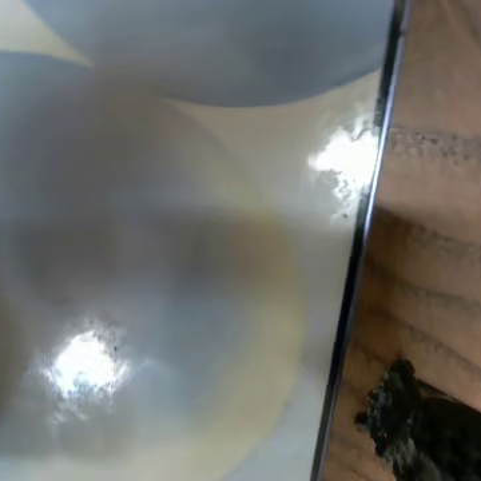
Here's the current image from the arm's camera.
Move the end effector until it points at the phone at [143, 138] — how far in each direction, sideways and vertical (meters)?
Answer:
left 0.006 and up 0.055
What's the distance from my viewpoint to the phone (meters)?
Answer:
0.074
